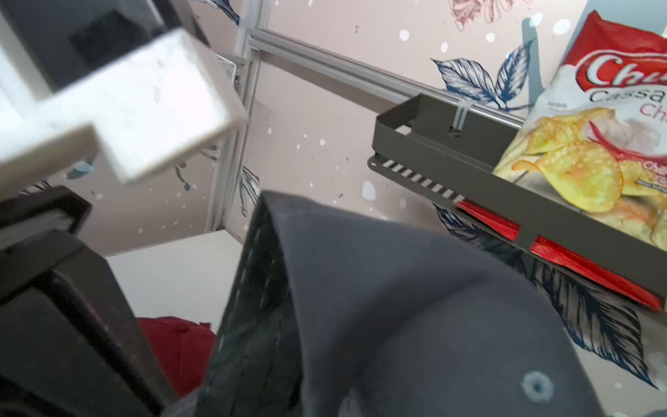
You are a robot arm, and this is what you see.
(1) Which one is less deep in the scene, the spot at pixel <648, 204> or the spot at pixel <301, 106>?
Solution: spot at pixel <648, 204>
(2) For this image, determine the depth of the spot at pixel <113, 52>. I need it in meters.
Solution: 0.066
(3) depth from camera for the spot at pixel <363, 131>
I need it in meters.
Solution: 0.626
